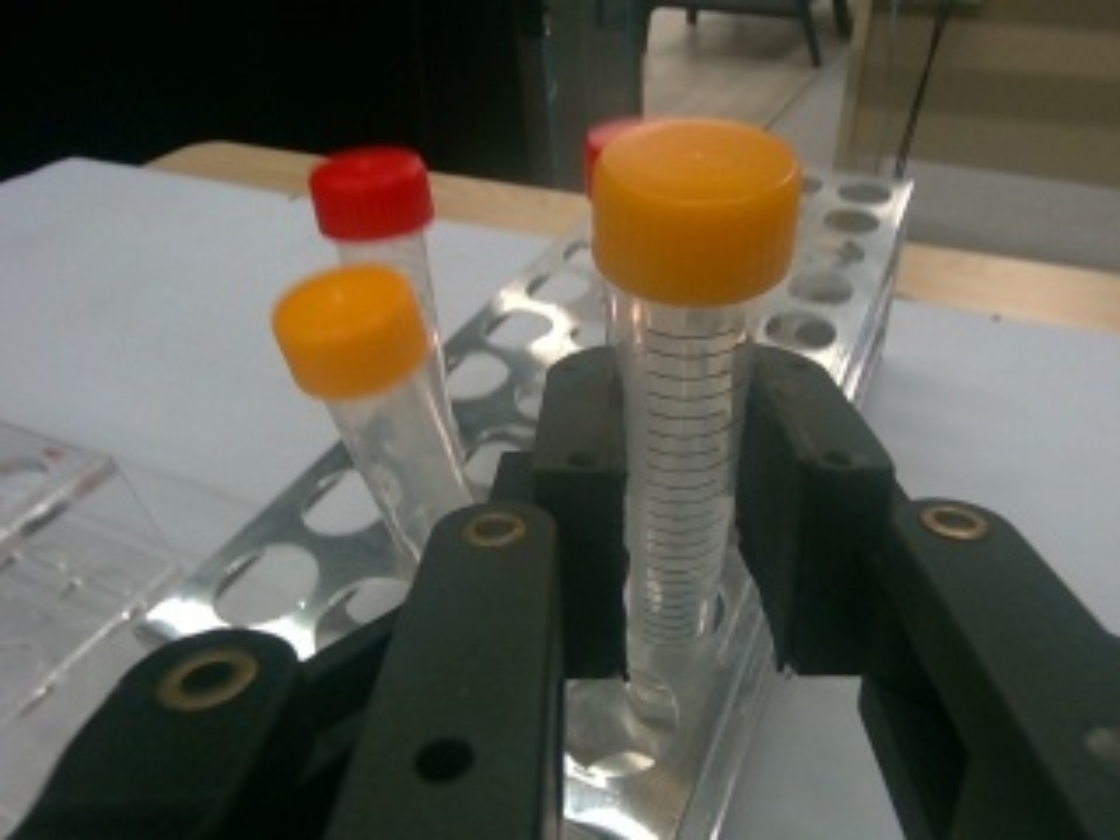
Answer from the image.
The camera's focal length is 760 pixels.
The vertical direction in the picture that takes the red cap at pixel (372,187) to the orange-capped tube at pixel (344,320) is down.
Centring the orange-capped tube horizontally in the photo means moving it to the right.
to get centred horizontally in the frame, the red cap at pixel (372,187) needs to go right.
